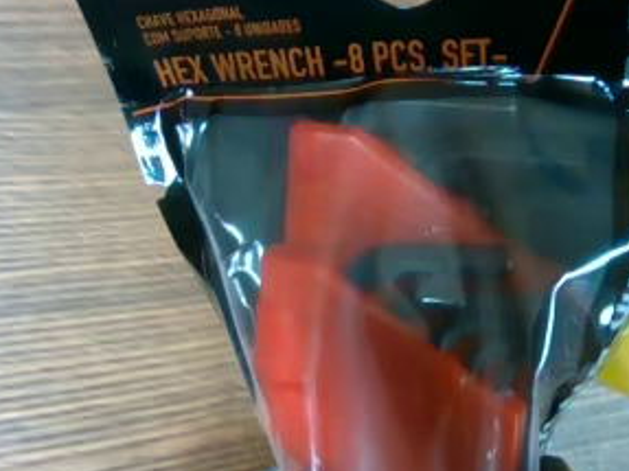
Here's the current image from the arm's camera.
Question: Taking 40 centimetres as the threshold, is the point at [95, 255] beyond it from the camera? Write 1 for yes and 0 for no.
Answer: 0

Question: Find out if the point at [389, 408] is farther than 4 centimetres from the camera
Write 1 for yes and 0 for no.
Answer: 1

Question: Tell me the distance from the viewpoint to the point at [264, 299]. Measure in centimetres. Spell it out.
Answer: Eight centimetres

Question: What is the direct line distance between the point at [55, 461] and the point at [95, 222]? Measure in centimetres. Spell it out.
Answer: Six centimetres

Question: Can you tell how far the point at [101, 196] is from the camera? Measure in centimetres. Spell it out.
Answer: Twenty centimetres

